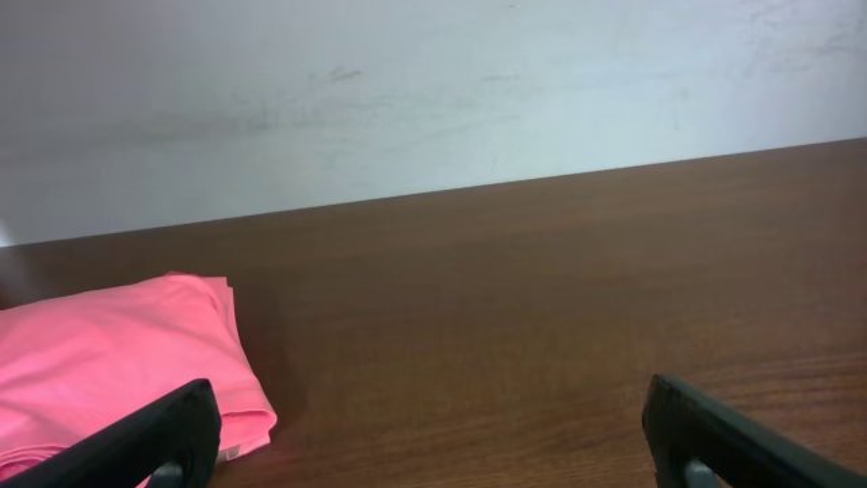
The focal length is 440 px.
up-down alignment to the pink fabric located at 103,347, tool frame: Down 10.6 centimeters.
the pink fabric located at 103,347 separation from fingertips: 27.4 centimeters.
